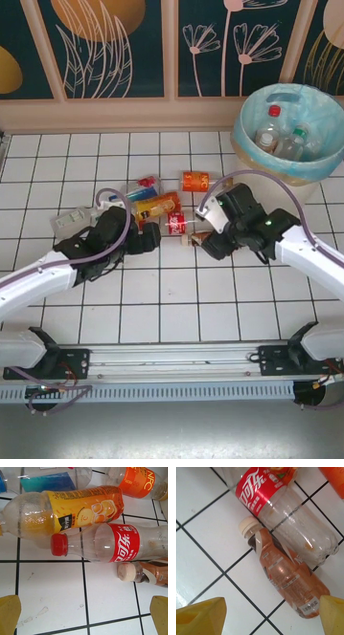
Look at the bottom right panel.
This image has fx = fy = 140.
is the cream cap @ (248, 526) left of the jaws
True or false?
True.

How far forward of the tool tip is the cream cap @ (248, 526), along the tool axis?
~13 cm.

